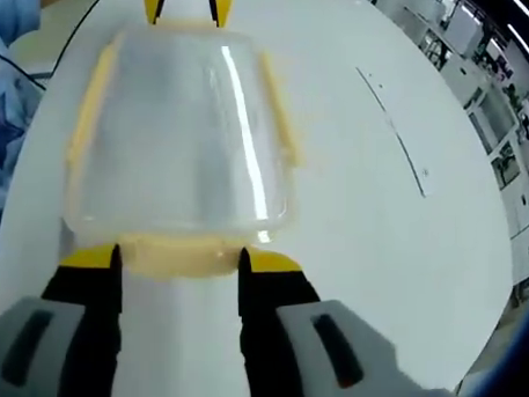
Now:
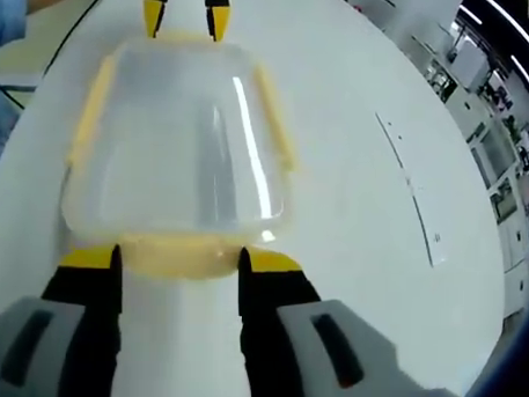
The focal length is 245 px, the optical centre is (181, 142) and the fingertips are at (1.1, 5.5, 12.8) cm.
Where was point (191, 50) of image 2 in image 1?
[193, 37]
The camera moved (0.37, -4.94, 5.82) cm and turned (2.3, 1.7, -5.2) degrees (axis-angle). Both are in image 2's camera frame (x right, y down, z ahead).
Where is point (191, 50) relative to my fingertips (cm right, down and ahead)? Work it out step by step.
Match in image 1: (193, 37)
Lens distortion: too large to triangulate
Depth: about 26.7 cm
Right of the camera: about 1.1 cm
Down from the camera: about -10.6 cm
From the fingertips = (right, down, depth) - fingertips = (1.1, -10.6, 26.7) - (1.1, 5.5, 12.8) = (0.0, -16.1, 13.9) cm
Between the fingers? no
